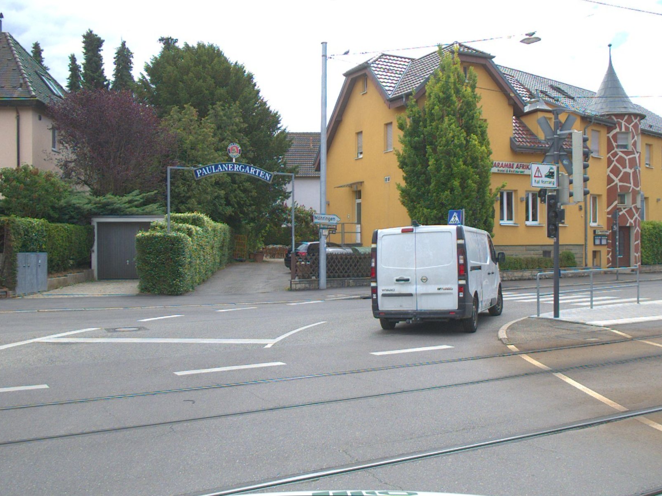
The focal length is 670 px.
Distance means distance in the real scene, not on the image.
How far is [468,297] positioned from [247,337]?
4.02 metres

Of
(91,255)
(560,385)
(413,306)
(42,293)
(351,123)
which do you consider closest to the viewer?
(560,385)

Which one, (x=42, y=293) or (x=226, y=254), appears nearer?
(x=42, y=293)

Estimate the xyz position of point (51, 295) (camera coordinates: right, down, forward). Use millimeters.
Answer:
(-8646, 1412, 20690)

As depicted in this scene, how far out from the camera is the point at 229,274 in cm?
3109

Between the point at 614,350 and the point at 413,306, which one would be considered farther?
the point at 413,306

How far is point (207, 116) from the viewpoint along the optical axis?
129 feet

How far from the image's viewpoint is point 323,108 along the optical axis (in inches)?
956

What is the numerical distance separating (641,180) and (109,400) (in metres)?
35.3

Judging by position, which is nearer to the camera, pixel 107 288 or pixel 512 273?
pixel 107 288

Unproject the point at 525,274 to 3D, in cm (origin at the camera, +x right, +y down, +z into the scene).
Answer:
(894, 115, 3079)

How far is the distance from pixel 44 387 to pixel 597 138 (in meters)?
33.3

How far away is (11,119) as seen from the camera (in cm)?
3012

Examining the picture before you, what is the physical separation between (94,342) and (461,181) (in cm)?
1851

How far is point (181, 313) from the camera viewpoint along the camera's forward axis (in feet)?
56.5

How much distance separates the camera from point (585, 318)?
13743 millimetres

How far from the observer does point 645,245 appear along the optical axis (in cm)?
3708

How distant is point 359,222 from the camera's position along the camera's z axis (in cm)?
3479

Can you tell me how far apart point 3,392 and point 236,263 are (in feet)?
101

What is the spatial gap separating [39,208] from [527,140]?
2168 centimetres

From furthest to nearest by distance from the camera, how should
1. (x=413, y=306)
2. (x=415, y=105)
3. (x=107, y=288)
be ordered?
(x=415, y=105) > (x=107, y=288) > (x=413, y=306)

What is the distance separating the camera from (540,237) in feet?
108

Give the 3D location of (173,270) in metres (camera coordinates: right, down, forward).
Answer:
(-5.11, 0.70, 21.68)
